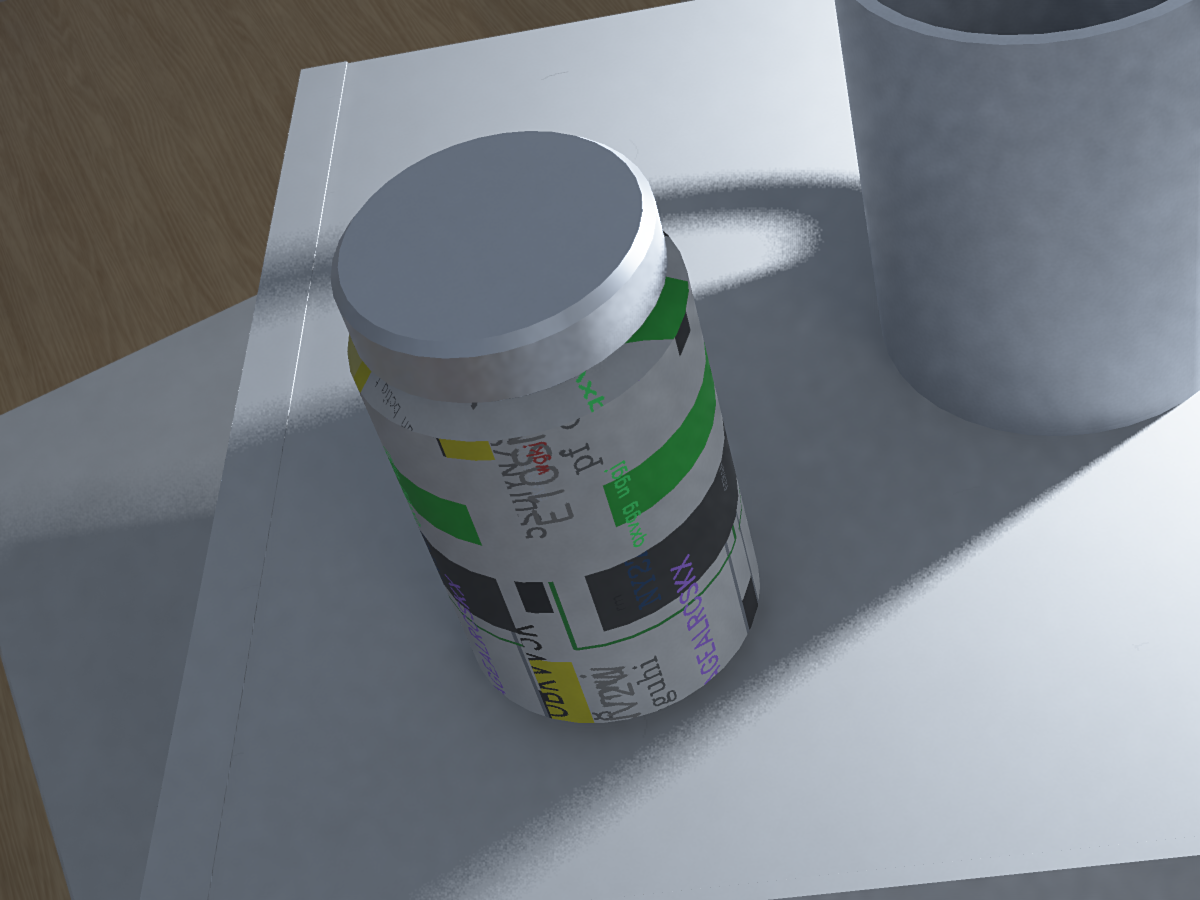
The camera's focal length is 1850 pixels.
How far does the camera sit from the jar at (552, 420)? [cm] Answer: 32.1
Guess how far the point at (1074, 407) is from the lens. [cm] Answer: 41.1
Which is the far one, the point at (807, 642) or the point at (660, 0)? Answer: point at (660, 0)
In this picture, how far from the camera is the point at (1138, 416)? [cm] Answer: 41.5
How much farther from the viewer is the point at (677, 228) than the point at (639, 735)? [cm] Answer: 10.8
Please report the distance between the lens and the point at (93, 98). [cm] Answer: 283.4
